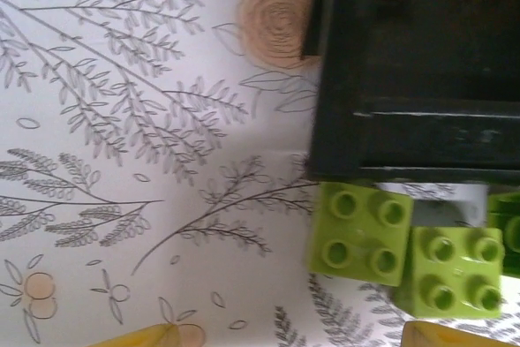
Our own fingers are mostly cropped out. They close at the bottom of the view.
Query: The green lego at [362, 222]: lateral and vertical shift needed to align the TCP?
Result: right 24 mm; up 18 mm
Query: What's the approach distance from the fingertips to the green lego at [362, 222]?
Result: 33 mm
